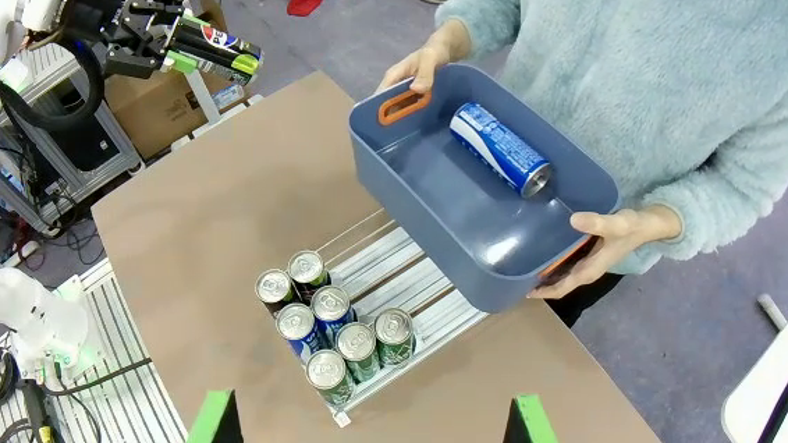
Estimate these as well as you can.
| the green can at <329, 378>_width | 1.9 in |
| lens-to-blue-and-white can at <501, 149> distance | 22.3 in |
